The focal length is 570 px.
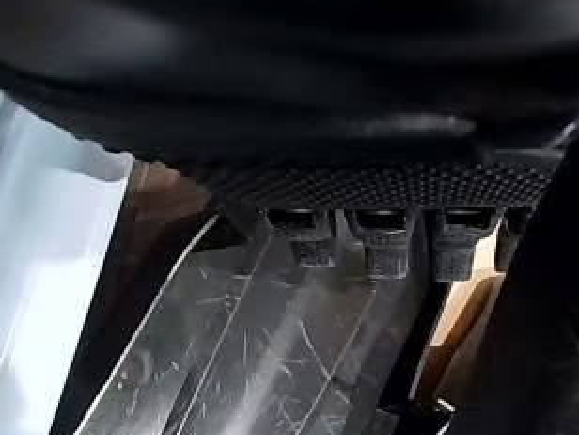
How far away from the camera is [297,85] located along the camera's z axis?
0.059 m

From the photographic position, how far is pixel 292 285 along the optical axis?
0.768ft

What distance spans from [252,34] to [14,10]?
0.020 m

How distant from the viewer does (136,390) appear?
19.9 centimetres

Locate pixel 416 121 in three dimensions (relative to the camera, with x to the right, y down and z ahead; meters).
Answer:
(0.014, -0.010, 0.062)

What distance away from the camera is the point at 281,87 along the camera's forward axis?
0.060 metres

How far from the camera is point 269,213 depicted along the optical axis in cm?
11.5

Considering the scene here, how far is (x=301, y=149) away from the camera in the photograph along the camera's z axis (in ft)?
0.229

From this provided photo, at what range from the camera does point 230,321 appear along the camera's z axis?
8.60 inches

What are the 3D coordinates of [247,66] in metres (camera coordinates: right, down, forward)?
(-0.003, -0.013, 0.058)

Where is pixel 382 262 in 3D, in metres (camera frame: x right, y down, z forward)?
(0.022, 0.010, 0.135)

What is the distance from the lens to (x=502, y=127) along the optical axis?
0.201 ft

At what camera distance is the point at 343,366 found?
0.249m

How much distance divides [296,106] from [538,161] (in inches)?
1.19
